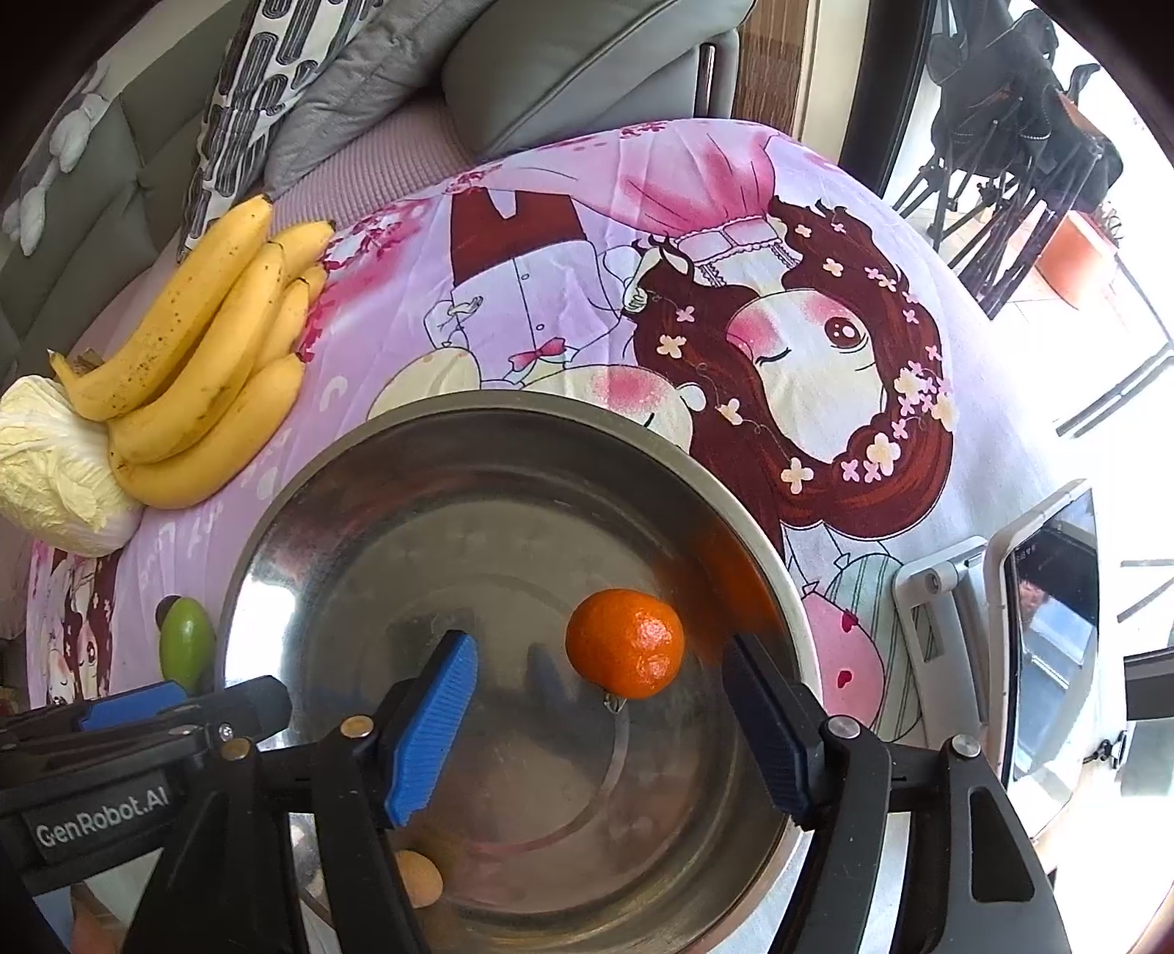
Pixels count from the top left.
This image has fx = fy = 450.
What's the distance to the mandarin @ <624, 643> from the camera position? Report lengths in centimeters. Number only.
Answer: 12.6
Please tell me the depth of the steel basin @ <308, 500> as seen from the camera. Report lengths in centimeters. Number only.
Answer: 15.9
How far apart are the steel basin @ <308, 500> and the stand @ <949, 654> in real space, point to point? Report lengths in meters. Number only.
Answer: 0.268
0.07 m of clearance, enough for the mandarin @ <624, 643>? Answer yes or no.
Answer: Yes
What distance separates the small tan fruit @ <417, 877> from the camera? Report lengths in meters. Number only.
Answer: 0.129
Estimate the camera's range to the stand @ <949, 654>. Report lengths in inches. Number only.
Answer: 5.2
